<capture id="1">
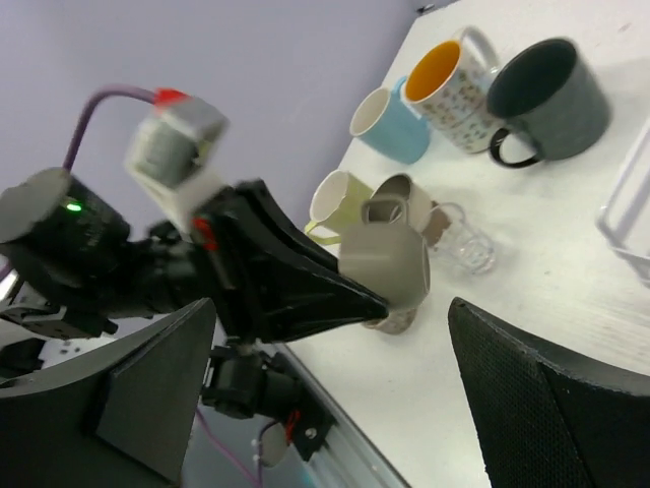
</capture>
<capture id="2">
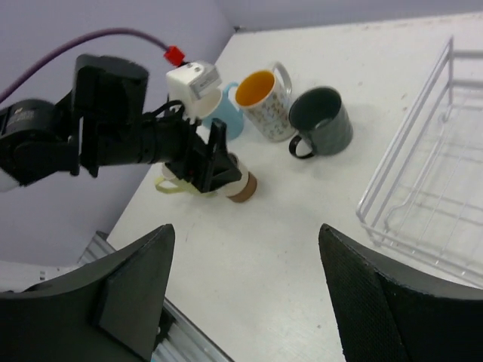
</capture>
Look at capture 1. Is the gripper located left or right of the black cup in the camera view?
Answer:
Left
